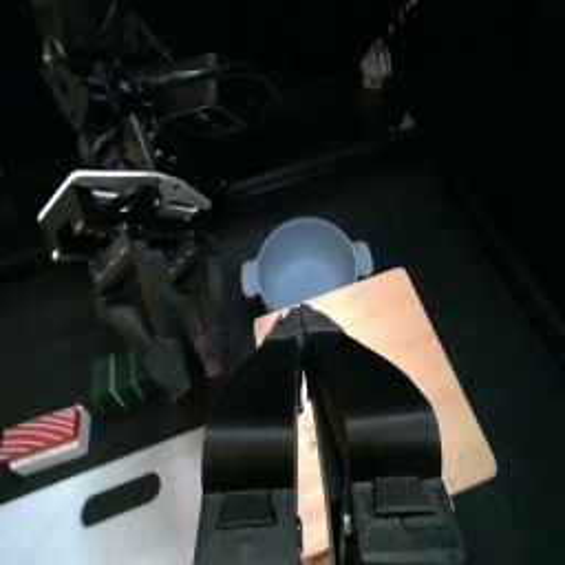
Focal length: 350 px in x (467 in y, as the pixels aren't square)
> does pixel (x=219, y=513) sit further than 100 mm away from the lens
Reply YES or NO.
NO
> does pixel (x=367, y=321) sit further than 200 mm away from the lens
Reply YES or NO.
YES
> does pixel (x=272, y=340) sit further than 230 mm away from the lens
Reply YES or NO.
NO
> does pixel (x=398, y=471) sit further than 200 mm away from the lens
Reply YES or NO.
NO
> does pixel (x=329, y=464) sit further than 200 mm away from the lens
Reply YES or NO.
NO
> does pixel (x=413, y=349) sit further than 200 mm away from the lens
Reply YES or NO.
YES
